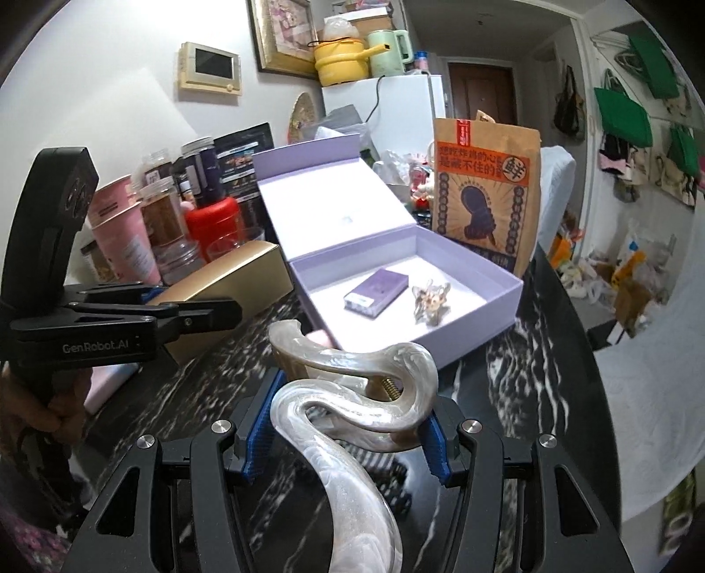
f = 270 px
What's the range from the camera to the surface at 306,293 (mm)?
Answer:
310 millimeters or so.
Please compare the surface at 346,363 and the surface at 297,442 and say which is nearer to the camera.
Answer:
It looks like the surface at 297,442 is nearer.
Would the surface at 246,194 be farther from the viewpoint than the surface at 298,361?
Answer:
yes
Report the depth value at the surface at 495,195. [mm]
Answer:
Looks like 306 millimeters.
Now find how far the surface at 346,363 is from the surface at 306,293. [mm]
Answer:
Straight line: 210 millimeters.
